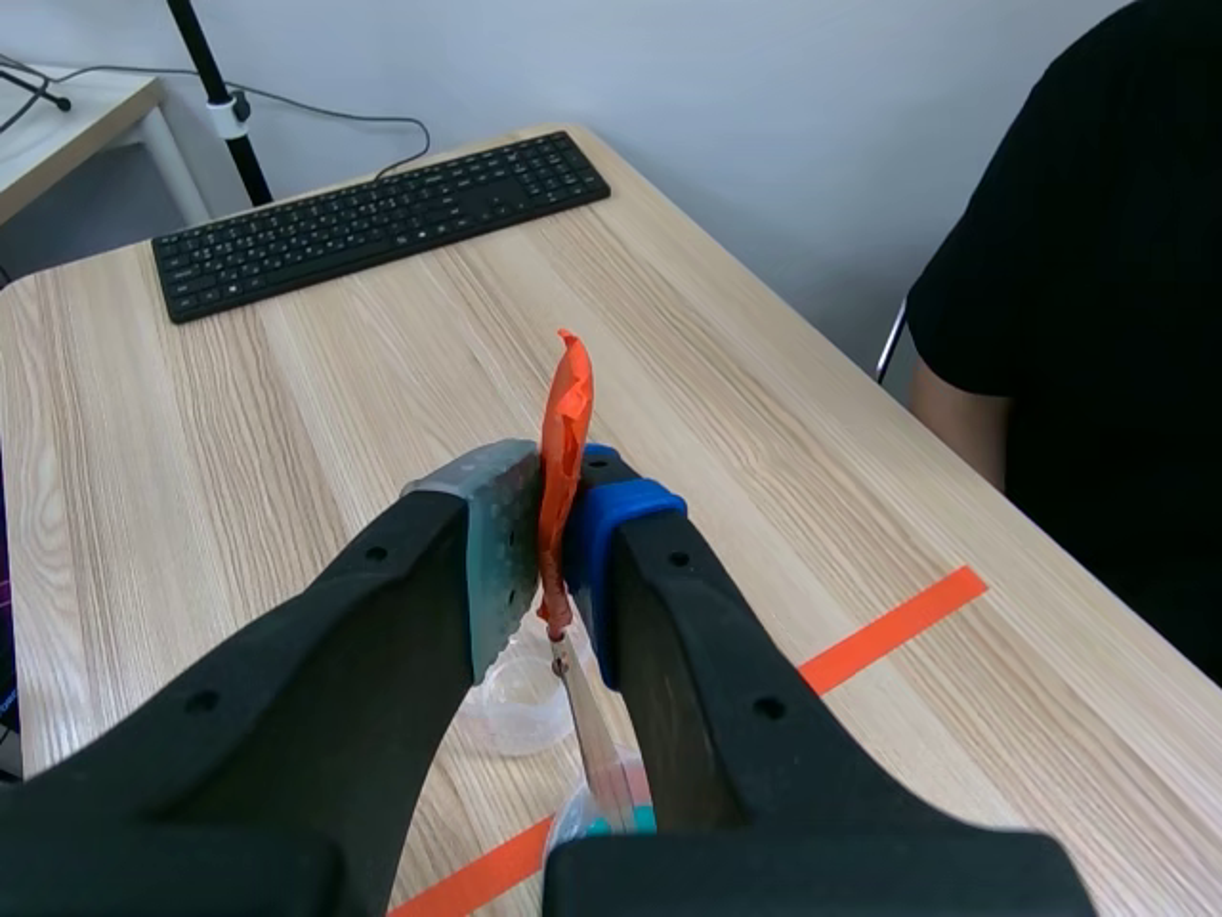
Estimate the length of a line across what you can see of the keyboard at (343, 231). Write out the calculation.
Physical span ≈ 41.9 cm
Opposite edges: (160, 283), (590, 162)
Span in pixels = √((590 − 160)² + (283 − 162)²) = 447 px
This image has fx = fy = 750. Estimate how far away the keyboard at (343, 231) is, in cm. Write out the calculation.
Distance from the camera = focal length × physical span ÷ span in pixels = 750 × 41.9 ÷ 447 = 70.3 cm
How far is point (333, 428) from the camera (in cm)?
56.2
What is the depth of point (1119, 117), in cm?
43.4
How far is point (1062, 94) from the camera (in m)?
0.463
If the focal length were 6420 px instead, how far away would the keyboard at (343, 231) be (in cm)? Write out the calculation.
Distance from the camera = focal length × physical span ÷ span in pixels = 6420 × 41.9 ÷ 447 = 601.8 cm
